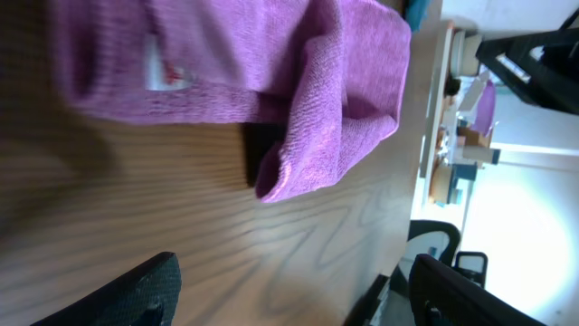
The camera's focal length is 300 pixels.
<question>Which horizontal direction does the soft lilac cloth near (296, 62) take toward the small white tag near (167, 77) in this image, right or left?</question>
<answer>Left</answer>
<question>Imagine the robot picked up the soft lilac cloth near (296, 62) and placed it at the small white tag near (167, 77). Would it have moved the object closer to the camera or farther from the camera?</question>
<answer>Closer</answer>
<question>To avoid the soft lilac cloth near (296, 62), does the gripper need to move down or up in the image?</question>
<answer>Down</answer>
